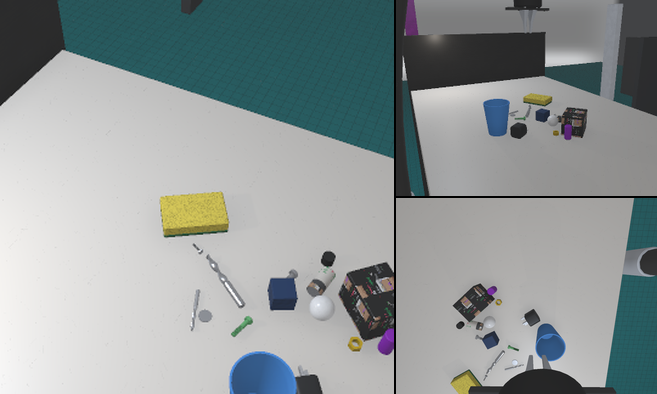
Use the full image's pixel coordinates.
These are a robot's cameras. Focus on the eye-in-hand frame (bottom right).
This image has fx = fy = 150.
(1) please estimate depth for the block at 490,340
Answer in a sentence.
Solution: It's 49.3 cm away.
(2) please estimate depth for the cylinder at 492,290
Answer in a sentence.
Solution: It's 45.3 cm away.
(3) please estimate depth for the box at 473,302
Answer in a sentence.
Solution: It's 43.6 cm away.
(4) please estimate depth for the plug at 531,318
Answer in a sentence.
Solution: It's 47.5 cm away.
